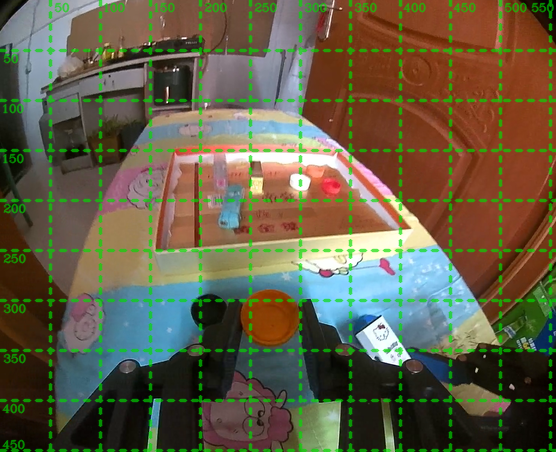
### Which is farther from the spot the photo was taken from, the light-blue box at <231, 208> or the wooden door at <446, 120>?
Out of the light-blue box at <231, 208> and the wooden door at <446, 120>, the one further from the camera is the wooden door.

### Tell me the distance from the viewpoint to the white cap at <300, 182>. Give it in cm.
Along the camera's viewing axis, the white cap at <300, 182> is 33.9 cm out.

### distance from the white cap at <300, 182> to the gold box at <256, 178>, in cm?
The 3D distance between the white cap at <300, 182> and the gold box at <256, 178> comes to 6.6 cm.

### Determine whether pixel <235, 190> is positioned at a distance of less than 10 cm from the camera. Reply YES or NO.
NO

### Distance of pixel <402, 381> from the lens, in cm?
From the lens, pixel <402, 381> is about 5.7 cm away.

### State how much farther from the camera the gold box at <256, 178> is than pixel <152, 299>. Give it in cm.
The depth gap between pixel <152, 299> and the farther gold box at <256, 178> is 14.2 cm.

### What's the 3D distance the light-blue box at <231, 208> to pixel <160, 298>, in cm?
The estimated distance from pixel <160, 298> to the light-blue box at <231, 208> is 12.6 cm.

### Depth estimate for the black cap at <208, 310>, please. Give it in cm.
The camera sees the black cap at <208, 310> at a depth of 17.9 cm.

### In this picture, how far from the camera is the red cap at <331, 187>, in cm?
The depth at the red cap at <331, 187> is 34.4 cm.

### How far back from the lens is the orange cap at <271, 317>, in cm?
From where the picture was taken, the orange cap at <271, 317> is about 11.0 cm away.

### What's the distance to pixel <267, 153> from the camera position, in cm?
Pixel <267, 153> has a depth from the camera of 39.1 cm.

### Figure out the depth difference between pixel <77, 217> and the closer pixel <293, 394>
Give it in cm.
The depth gap between pixel <293, 394> and the farther pixel <77, 217> is 80.6 cm.

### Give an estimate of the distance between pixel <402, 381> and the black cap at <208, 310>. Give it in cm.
The vector from pixel <402, 381> to the black cap at <208, 310> has a length of 16.0 cm.

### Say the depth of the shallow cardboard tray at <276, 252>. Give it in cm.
The distance between the lens and the shallow cardboard tray at <276, 252> is 22.0 cm.

